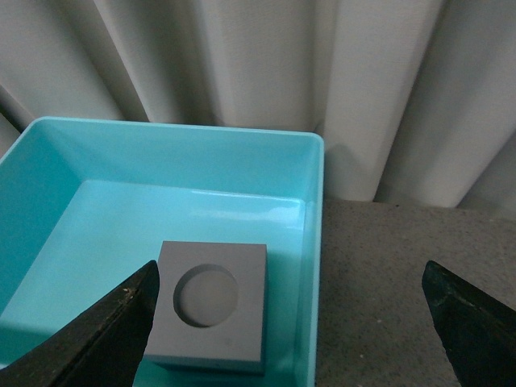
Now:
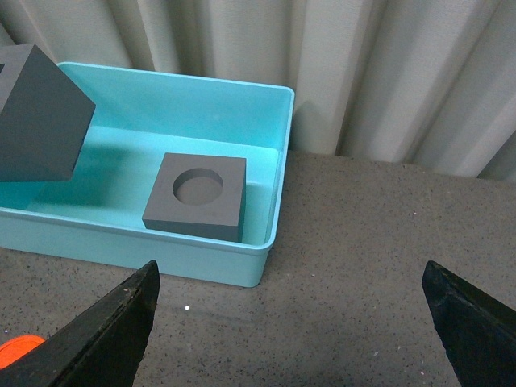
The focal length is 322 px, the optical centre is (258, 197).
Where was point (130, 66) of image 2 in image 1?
[118, 116]
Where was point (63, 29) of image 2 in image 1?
[32, 82]
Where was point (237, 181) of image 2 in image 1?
[256, 283]
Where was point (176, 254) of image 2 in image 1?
out of view
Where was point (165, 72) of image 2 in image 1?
[161, 121]
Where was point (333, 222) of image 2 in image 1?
[380, 302]
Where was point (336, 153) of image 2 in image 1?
[376, 199]
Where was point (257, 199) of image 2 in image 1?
[281, 275]
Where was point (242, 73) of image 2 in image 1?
[255, 116]
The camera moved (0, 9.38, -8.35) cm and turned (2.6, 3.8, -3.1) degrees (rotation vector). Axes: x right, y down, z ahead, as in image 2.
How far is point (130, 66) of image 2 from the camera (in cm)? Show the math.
Same point in image 1: (118, 116)
Lens distortion: small
With the camera's turn undone = (118, 116) rotated by (-2.6, -3.8, 3.1) degrees = (98, 121)
Shift in y = 121 − 66 = 55 px
Pixels from centre = 121 − 197 = -76 px
Depth = (focal length × move down − pixels from centre × move ahead) / shift = (322 × 9.38 − (-76) × (-8.35)) / 55 = (3020.36 − 634.6) / 55 = 2385.76 / 55 = 43.4 cm
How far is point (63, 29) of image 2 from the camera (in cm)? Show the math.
Same point in image 1: (32, 82)
Lens distortion: small
With the camera's turn undone = (32, 82) rotated by (-2.6, -3.8, 3.1) degrees = (9, 80)
Shift in x = 9 − 63 = -54 px
Pixels from centre = 9 − 258 = -249 px
Depth = (focal length × move right − pixels from centre × move ahead) / shift = (322 × 0 − (-249) × (-8.35)) / (-54) = (0 − 2079.15) / (-54) = -2079.15 / (-54) = 38.5 cm
